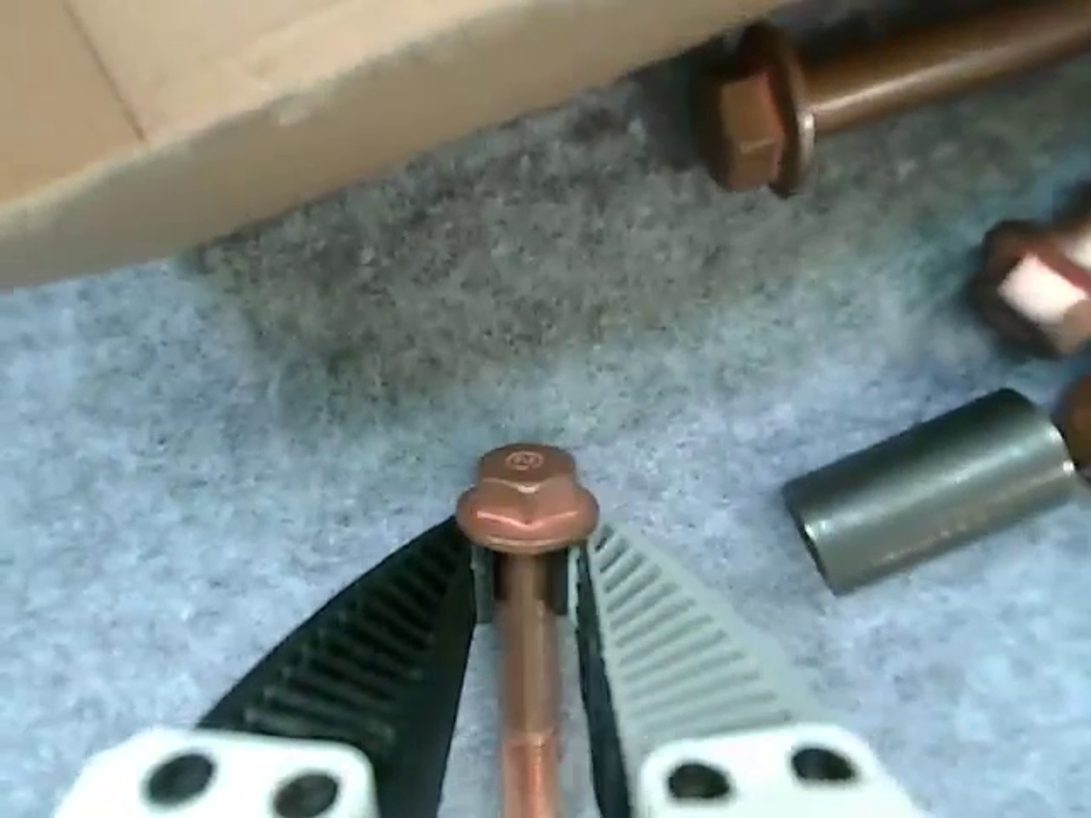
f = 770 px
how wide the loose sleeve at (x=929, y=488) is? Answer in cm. 1.7 cm.
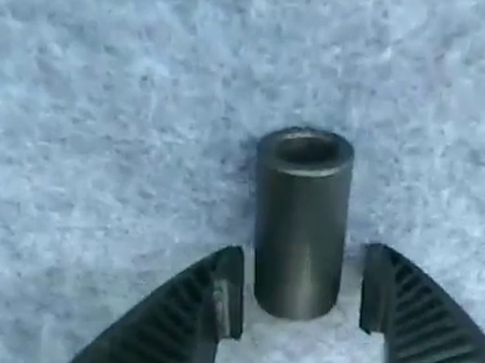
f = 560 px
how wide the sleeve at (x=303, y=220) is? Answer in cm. 1.8 cm.
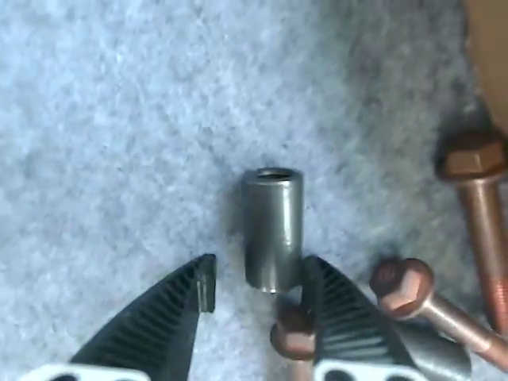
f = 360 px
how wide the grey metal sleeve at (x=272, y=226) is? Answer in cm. 1.7 cm.
